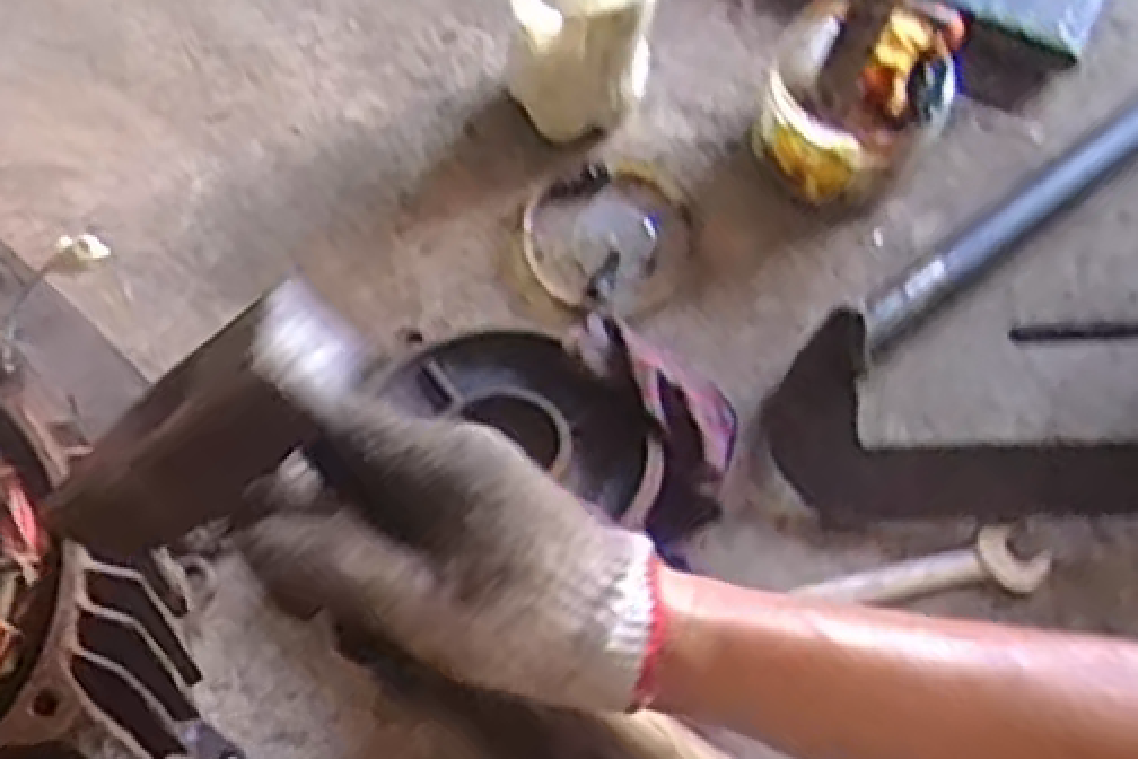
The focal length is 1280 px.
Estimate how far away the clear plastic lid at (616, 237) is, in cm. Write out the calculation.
Edge pixels: (519, 237), (692, 237)
Actual span ≈ 11.5 cm
Span in pixels = 692 - 519 = 173 px
Distance = focal length * actual span / span in pixels = 1280 * 11.5 / 173 = 85.1 cm
